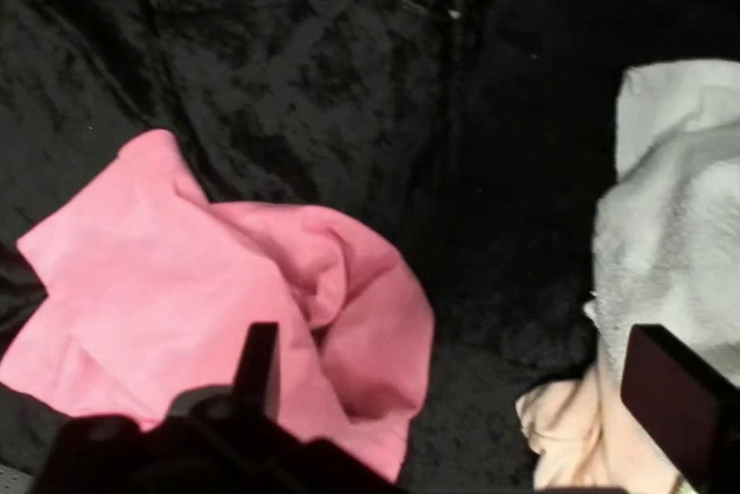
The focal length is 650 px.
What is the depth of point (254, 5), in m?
0.340
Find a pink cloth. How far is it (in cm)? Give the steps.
Pixel: (167, 268)
Edge pixels: (23, 254), (431, 335)
Apparent size = √((431 - 23)² + (335 - 254)²) = 416 px
True size ≈ 23.7 cm
Depth = focal length × true size / apparent size = 650 × 23.7 / 416 = 37.0 cm
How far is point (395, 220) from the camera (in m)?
0.369
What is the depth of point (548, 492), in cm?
9.7
